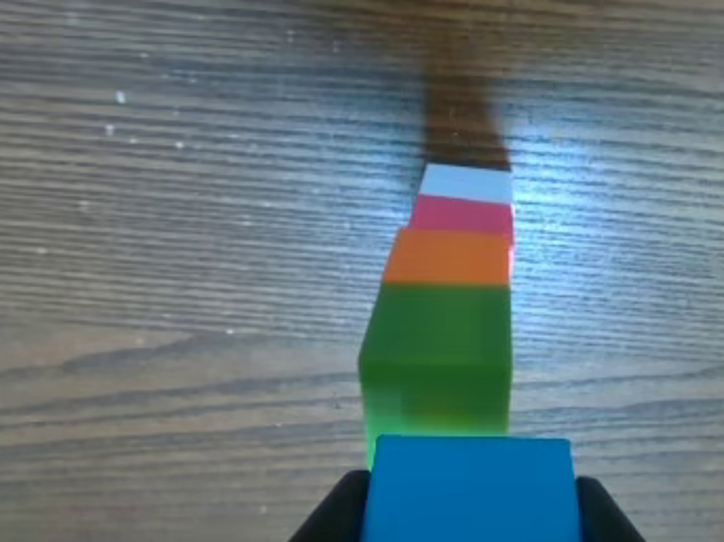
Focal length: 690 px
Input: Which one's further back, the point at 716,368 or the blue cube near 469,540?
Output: The point at 716,368
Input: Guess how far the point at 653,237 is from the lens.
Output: About 20.3cm
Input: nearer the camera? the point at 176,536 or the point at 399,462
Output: The point at 399,462
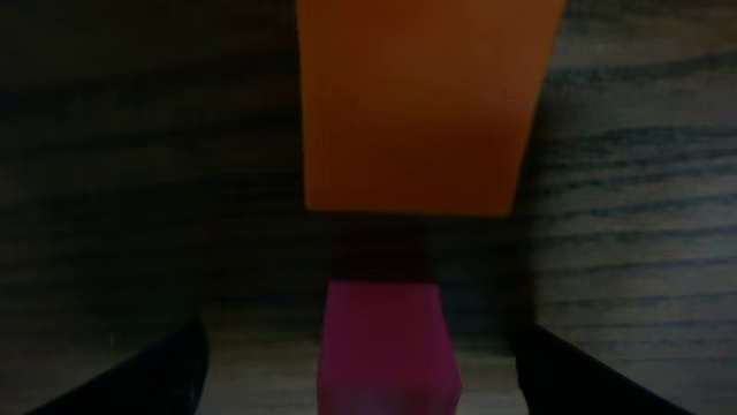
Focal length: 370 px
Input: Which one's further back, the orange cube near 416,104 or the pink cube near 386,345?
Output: The pink cube
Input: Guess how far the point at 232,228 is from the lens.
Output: About 7.9cm
